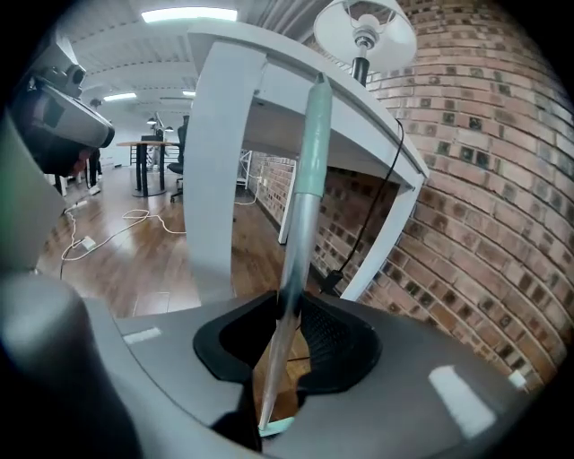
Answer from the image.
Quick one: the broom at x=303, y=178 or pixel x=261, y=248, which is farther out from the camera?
pixel x=261, y=248
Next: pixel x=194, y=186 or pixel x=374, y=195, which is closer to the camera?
pixel x=194, y=186
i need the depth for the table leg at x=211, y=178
4.4 inches
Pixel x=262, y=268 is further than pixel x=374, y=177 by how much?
13.6 inches
